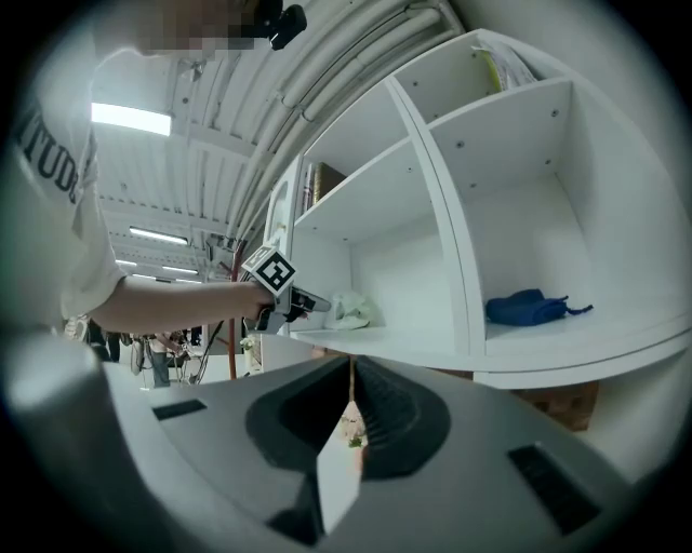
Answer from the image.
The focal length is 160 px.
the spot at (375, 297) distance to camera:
52 cm.
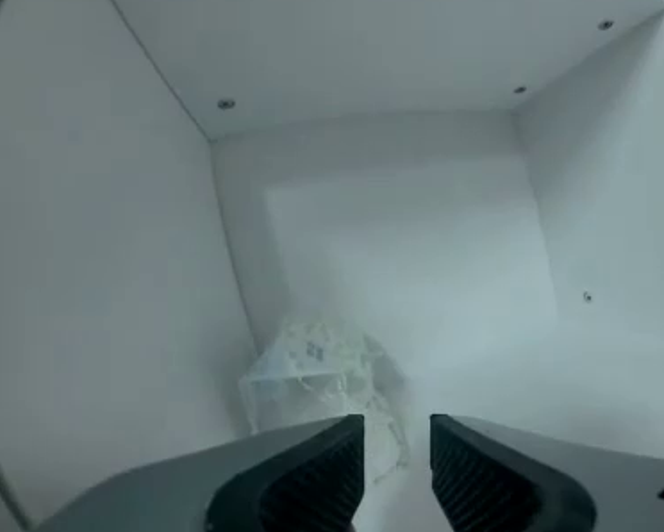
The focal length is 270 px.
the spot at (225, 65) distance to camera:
18 cm.
